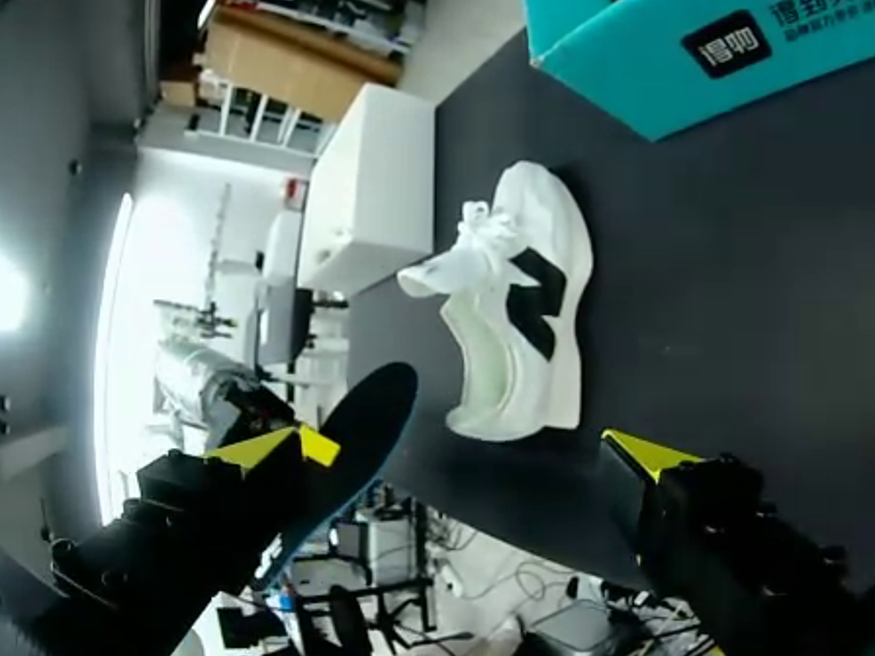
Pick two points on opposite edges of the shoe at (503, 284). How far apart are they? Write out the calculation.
True span ≈ 23.8 cm
Opposite edges: (475, 202), (551, 425)
Apparent span = √((551 − 475)² + (425 − 202)²) = 236 px
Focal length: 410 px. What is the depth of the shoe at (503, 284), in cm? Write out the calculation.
Depth = focal length × true span ÷ apparent span = 410 × 23.8 ÷ 236 = 41.3 cm
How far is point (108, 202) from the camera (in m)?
3.542
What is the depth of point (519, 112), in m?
0.524
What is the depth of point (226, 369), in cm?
43.0
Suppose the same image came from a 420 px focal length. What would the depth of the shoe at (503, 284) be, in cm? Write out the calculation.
Depth = focal length × true span ÷ apparent span = 420 × 23.8 ÷ 236 = 42.4 cm
